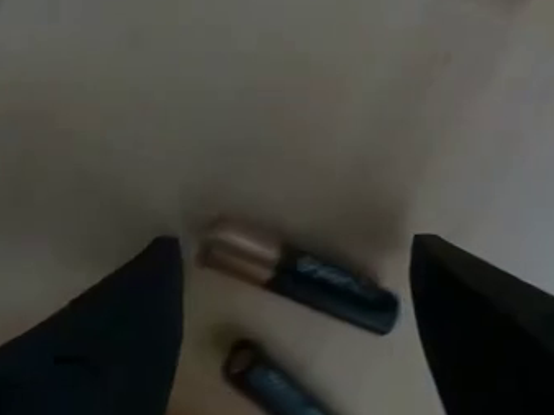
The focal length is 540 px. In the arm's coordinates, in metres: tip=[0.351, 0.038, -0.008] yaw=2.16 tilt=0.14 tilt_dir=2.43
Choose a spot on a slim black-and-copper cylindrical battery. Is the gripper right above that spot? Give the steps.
Slim black-and-copper cylindrical battery: pixel (254, 374)
Going straight down, the gripper lands at: (287, 257)
Gap right in the picture ≈ -0.007 m
Gap up in the picture ≈ -0.025 m
Picture right, in the arm's axes = (cos(yaw), sin(yaw)) = (cos(2.16), sin(2.16)) = (-0.556, 0.831)
Picture up, in the arm's axes = (-sin(yaw), cos(yaw)) = (-0.831, -0.556)
Move = gap right * picture right + gap up * picture up = -0.007 * (-0.556, 0.831) + (-0.025) * (-0.831, -0.556) = (0.025, 0.008) m
Target = tip + move = (0.351, 0.038) + (0.025, 0.008) = (0.376, 0.046) m
Distance to move = sqrt(0.025^2 + 0.008^2) = 0.026 m
Lined up (within 0.02 m)? 0.026 >= 0.02, so no
